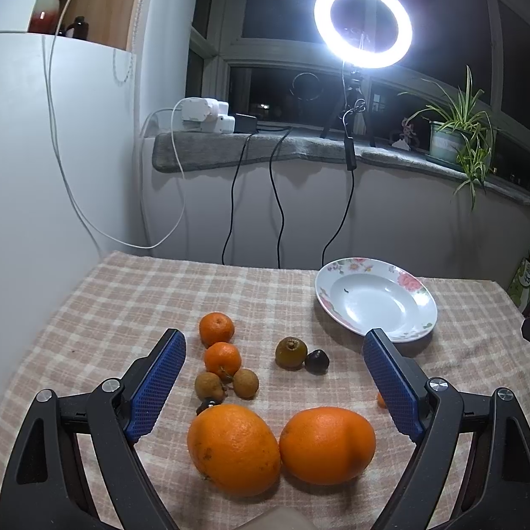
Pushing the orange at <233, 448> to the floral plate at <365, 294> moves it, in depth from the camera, farther
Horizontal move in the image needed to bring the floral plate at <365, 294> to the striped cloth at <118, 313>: left.
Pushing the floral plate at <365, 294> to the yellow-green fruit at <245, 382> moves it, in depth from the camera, closer
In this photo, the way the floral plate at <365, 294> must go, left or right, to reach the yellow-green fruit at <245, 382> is left.
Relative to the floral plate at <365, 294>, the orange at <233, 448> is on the left in the image.
